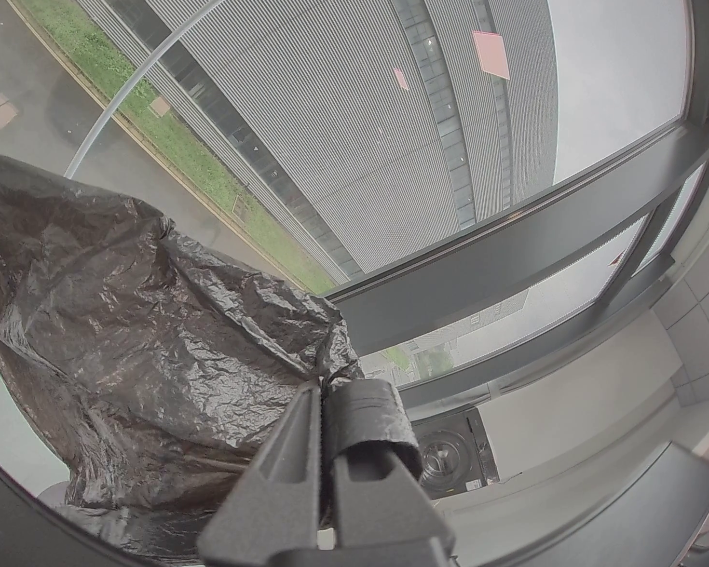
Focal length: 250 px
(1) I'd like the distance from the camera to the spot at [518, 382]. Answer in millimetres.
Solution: Somewhere near 1848 millimetres.
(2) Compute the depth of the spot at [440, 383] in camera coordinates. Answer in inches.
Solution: Looks like 72.3 inches.
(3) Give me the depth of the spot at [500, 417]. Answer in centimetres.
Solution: It's roughly 176.8 centimetres from the lens.
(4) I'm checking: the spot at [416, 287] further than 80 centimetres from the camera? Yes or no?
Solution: No.
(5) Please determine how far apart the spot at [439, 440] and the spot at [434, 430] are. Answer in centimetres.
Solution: Roughly 10.0 centimetres in a straight line.
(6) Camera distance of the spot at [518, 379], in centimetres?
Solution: The spot at [518, 379] sits about 184.0 centimetres away.
